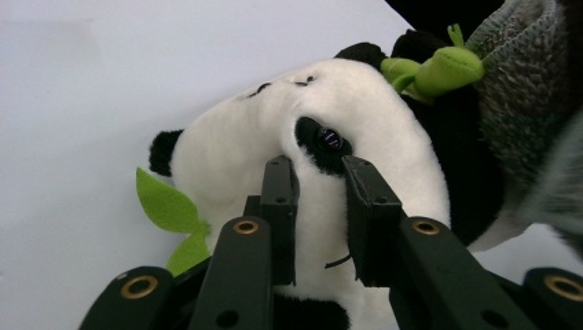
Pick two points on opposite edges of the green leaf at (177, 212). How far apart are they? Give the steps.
True span ≈ 2.3 cm
Opposite edges: (154, 222), (195, 205)
Apparent span = √((195 − 154)² + (222 − 205)²) = 44 px
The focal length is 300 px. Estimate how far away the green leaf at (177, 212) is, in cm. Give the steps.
Depth = focal length × true span / apparent span = 300 × 2.3 / 44 = 15.7 cm
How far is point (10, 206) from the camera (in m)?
0.146
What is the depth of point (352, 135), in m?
0.115
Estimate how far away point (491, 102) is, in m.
0.135
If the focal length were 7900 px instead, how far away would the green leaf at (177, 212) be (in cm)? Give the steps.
Depth = focal length × true span / apparent span = 7900 × 2.3 / 44 = 413.0 cm
